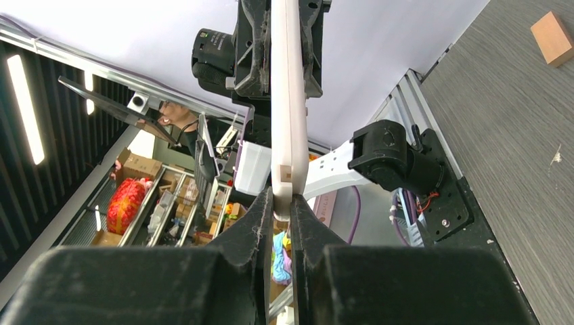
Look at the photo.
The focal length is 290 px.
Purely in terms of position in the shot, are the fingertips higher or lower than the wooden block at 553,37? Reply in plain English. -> In the shot, the fingertips appear lower than the wooden block at 553,37.
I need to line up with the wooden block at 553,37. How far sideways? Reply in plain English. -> With respect to the gripper tips, the lateral displacement of the wooden block at 553,37 is 31.8 centimetres right.
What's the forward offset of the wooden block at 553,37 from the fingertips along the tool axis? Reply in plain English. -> The approach-axis offset between the TCP and the wooden block at 553,37 is 25.5 centimetres.
